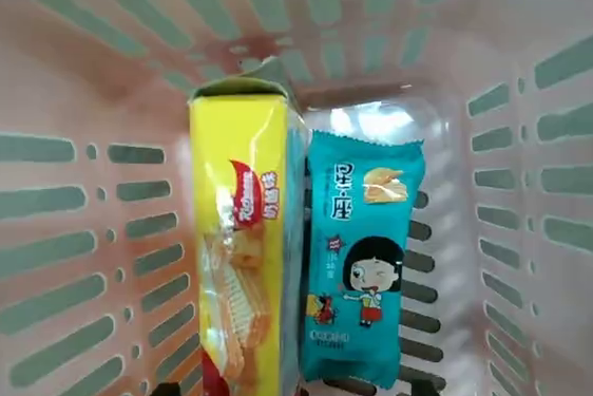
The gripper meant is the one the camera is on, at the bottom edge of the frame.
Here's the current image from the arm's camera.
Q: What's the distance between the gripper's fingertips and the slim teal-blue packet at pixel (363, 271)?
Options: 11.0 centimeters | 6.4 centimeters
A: 6.4 centimeters
